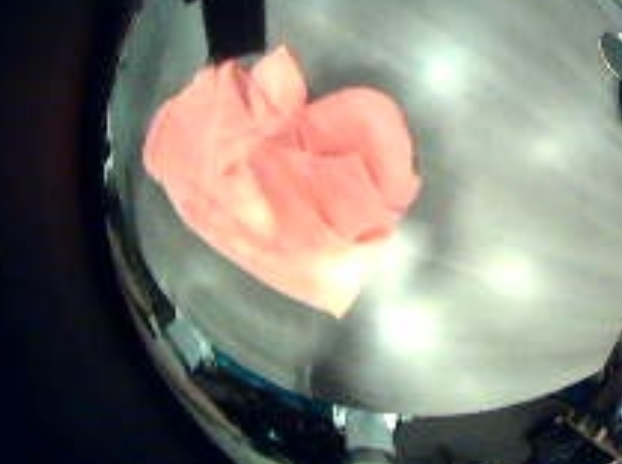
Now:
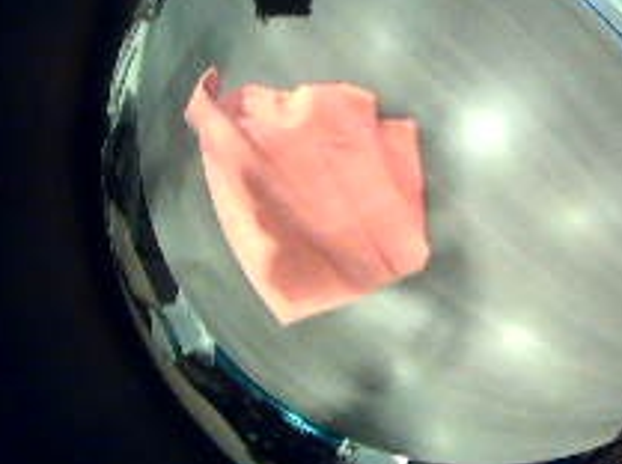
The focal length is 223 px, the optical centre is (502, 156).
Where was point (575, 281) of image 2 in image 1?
[503, 196]
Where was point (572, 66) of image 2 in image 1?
out of view
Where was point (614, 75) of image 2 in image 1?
out of view
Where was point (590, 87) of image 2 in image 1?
out of view
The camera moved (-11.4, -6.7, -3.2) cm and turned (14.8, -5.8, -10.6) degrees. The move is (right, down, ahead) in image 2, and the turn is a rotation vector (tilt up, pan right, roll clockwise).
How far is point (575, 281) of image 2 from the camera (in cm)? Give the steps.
Match in image 1: (503, 196)
Lens distortion: too large to triangulate
Estimated depth ≈ 35.2 cm
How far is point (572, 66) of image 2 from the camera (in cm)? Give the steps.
Match in image 1: out of view, so can't triangulate
Estimated depth ≈ 50.7 cm
